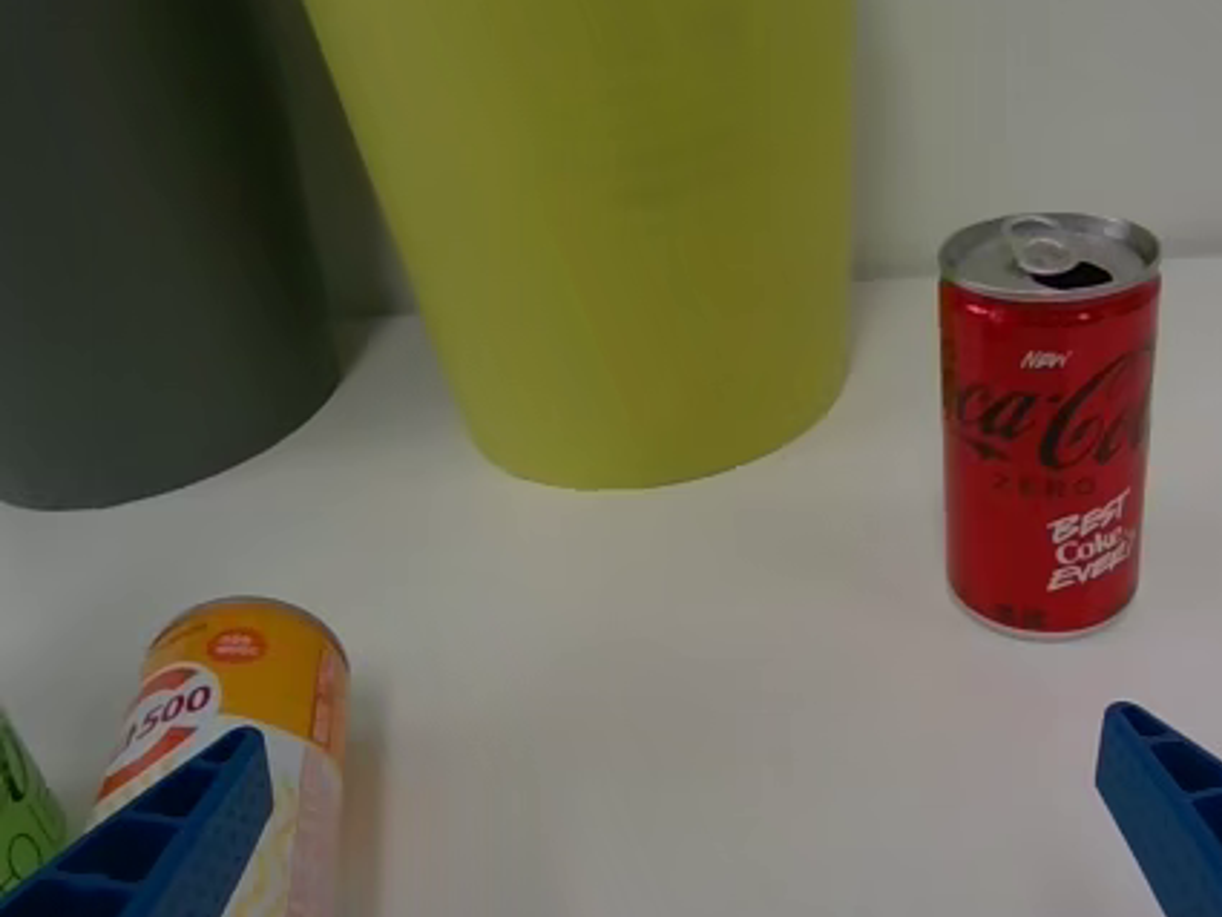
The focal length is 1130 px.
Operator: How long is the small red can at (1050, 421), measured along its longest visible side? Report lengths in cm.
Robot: 11.1 cm
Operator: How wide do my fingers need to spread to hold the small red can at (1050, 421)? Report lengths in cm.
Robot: 4.9 cm
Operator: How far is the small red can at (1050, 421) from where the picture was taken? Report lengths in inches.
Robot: 10.6 in
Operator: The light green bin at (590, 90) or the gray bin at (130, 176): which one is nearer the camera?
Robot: the light green bin
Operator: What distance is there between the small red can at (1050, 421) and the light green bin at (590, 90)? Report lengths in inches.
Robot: 6.2 in
